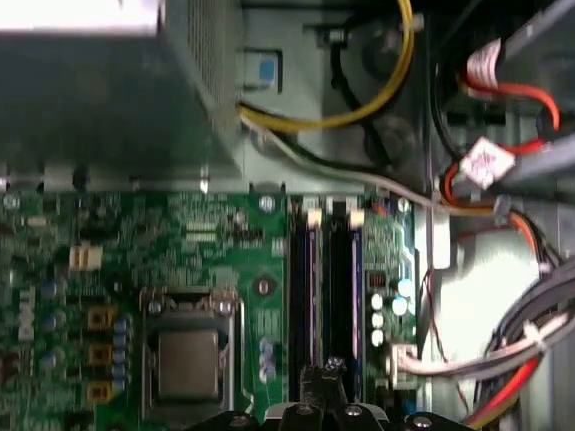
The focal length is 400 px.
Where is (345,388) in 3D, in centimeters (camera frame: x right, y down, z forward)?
(2.8, 8.5, 19.0)

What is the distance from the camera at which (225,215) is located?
0.21 m

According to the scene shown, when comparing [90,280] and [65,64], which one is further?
[90,280]

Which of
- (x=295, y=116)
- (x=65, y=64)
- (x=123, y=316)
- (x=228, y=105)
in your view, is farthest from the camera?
(x=295, y=116)

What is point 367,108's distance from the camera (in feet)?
0.57

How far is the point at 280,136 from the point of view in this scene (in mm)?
202

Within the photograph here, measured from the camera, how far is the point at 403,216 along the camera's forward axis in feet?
0.69

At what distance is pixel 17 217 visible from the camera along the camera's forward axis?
8.16 inches

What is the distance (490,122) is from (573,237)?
8.2cm

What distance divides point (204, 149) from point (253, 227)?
6.3 cm

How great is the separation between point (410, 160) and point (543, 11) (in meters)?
0.10

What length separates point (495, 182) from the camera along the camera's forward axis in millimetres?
147

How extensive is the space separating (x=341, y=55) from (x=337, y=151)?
0.06 m

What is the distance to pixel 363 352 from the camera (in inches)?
7.43

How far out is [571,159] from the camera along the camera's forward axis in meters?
0.11

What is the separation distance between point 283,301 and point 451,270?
0.10 metres

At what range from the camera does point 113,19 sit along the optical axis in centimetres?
7.0

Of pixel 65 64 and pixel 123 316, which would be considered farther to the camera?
pixel 123 316

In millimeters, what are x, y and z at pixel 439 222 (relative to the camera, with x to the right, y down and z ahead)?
(84, 4, 216)

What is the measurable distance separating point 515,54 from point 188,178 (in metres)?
0.16

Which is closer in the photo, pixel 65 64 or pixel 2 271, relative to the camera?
pixel 65 64

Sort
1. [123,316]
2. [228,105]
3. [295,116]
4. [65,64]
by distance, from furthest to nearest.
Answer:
[295,116] → [123,316] → [228,105] → [65,64]

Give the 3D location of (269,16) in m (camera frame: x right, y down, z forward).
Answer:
(-0.010, -0.114, 0.231)
